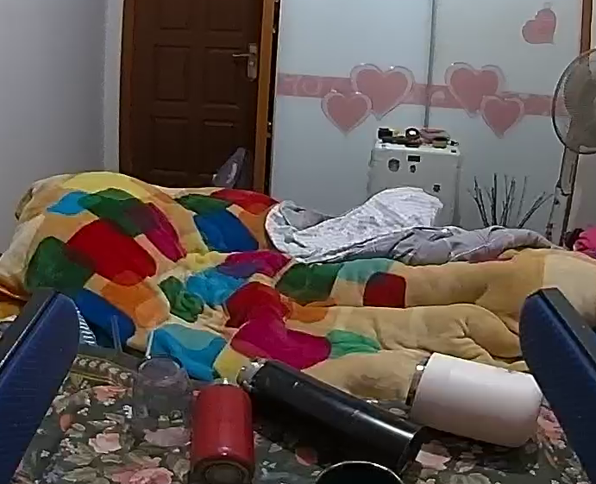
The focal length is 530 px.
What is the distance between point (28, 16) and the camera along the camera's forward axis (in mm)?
1914

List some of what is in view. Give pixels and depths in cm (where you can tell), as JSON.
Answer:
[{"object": "black flask", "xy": [334, 407], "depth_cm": 52.1}, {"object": "white bottle", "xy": [480, 399], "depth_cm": 51.5}, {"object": "colourful quilt", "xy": [299, 286], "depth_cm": 106.8}, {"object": "red bottle", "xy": [222, 437], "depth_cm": 47.6}, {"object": "clear glass", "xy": [161, 386]}]

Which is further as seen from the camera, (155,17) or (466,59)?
(155,17)

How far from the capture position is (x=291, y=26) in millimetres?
2233

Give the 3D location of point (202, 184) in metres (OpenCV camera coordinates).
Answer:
(-0.568, -0.336, 3.111)

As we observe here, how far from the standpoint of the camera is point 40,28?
6.712 feet

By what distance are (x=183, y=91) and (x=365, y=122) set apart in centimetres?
117.7

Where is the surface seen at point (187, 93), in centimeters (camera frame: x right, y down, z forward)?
(-64.3, -84.6, 294.0)

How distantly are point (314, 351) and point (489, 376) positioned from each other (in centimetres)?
39.2

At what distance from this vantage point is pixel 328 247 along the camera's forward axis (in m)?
1.245

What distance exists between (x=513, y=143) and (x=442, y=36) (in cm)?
61.1

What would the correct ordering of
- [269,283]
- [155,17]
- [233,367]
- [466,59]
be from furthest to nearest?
1. [155,17]
2. [466,59]
3. [269,283]
4. [233,367]

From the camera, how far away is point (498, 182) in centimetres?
240.0

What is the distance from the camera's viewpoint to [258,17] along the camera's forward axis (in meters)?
2.767

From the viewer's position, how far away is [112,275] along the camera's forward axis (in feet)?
3.028

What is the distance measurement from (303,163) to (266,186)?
0.201m

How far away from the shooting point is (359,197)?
2.477m

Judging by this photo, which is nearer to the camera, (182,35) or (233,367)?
(233,367)
